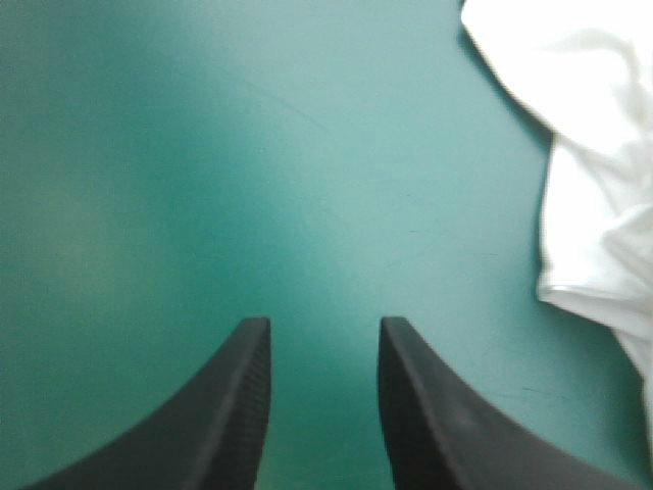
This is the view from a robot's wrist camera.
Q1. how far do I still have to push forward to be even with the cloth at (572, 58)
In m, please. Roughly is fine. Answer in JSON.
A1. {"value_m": 0.22}

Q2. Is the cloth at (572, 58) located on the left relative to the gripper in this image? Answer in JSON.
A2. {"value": false}

